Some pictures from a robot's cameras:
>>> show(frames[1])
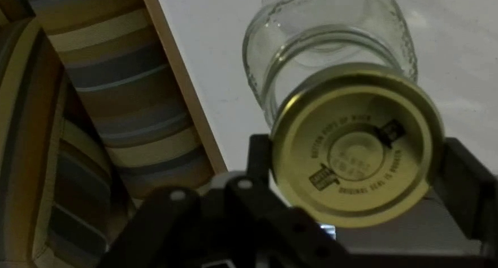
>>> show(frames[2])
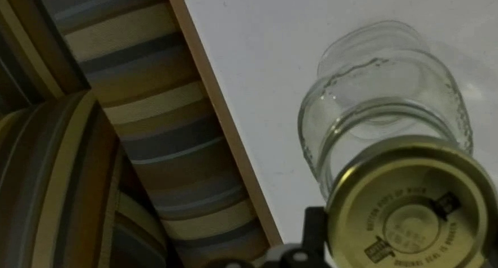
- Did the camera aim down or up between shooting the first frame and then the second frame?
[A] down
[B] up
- [B] up
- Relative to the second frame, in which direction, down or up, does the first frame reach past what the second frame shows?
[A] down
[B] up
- [A] down
